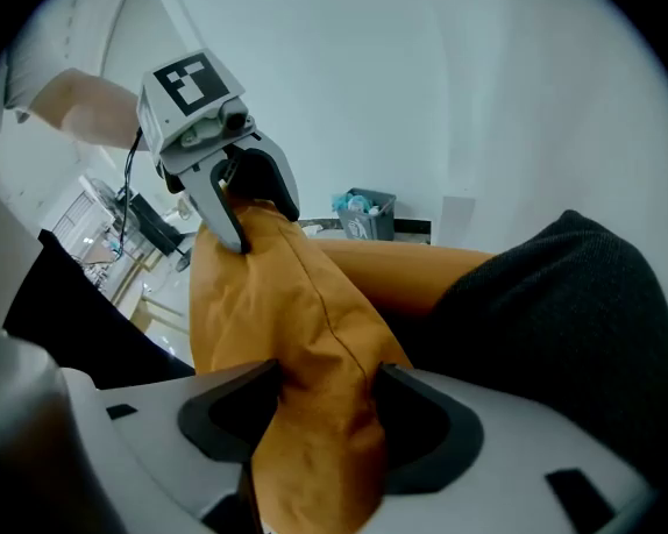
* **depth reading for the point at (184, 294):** 136 centimetres
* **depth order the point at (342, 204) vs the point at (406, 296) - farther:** the point at (342, 204)
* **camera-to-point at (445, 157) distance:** 53 centimetres
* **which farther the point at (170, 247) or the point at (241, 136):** the point at (170, 247)
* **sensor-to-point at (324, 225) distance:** 118 centimetres
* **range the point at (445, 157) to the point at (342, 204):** 49 centimetres
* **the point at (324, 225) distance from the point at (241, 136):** 104 centimetres
